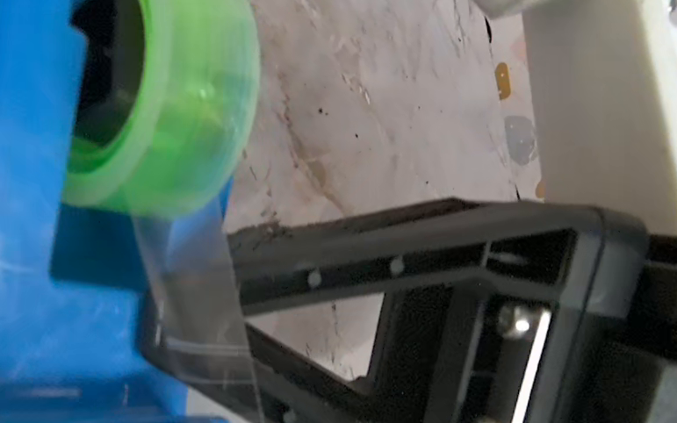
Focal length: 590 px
In the comparison between the spot at pixel (334, 276) and the spot at pixel (345, 171), the closer to the camera is the spot at pixel (334, 276).
In this image, the depth of the spot at pixel (530, 291) is roughly 10 centimetres.
From the spot at pixel (399, 140) to the spot at pixel (334, 276) it is 19 centimetres.
Of the two, the spot at pixel (399, 140) and the spot at pixel (546, 392), the farther is the spot at pixel (399, 140).
In this image, the depth of the spot at pixel (168, 7) is roughly 9 centimetres.
The spot at pixel (359, 98) sits 27 centimetres from the camera.
